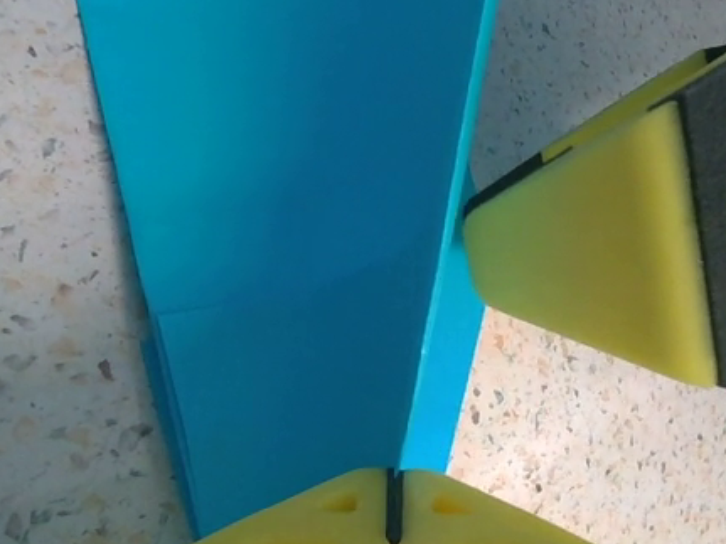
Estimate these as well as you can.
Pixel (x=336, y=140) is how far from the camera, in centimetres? 13.8 centimetres
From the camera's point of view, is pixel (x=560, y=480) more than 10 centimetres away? Yep
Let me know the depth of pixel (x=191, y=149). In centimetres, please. 12.7 centimetres
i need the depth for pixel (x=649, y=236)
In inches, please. 3.1 inches
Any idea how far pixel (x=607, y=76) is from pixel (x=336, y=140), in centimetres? 13.6 centimetres
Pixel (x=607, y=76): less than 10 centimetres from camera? Nope
